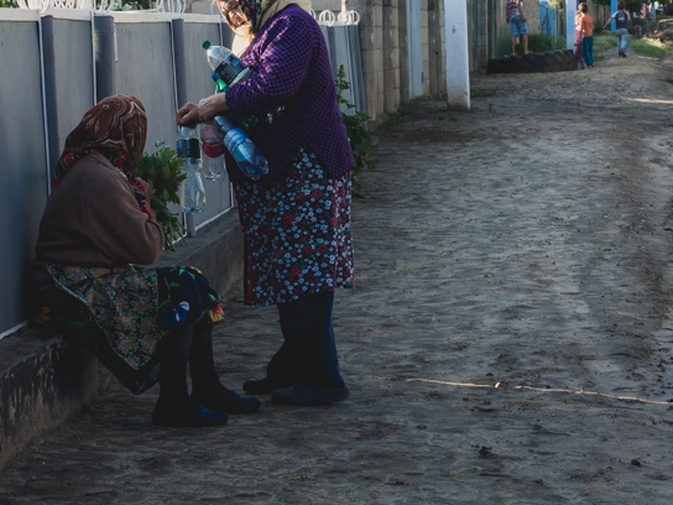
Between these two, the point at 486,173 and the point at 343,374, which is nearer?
the point at 343,374

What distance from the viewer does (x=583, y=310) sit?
259 inches

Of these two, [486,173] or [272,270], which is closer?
[272,270]

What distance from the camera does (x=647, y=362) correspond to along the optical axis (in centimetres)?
569

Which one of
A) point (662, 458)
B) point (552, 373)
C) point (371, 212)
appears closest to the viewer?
point (662, 458)

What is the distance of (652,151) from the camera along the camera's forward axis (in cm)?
1306

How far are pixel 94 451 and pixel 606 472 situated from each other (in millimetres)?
1768

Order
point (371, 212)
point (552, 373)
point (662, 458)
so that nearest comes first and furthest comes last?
point (662, 458) < point (552, 373) < point (371, 212)

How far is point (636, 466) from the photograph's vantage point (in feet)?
13.9

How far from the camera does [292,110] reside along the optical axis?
4.67 metres

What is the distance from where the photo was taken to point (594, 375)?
5437mm

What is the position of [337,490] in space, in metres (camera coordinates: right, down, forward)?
(0.00, 0.76, 4.01)

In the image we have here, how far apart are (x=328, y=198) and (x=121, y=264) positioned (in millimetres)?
825

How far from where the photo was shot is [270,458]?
4.33m

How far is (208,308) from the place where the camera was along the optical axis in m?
4.60

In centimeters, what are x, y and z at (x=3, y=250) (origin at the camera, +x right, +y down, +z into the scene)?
(-122, -1, 454)

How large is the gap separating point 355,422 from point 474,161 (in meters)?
8.02

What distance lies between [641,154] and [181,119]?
29.8 ft

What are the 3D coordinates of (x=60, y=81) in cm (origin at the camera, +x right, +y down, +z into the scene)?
(-114, -71, 511)

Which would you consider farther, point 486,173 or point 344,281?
point 486,173

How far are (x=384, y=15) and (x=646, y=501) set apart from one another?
483 inches

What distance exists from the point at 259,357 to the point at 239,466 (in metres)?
1.62

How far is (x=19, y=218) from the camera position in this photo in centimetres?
470
